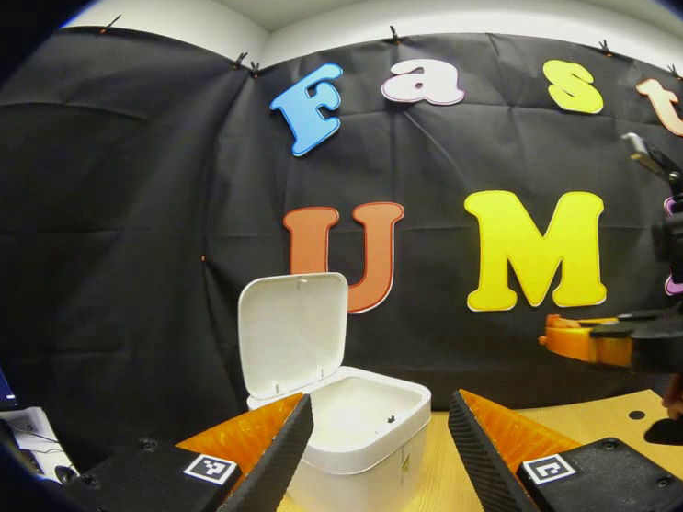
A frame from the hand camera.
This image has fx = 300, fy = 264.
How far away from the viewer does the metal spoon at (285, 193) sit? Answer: I can't find the metal spoon in this picture.
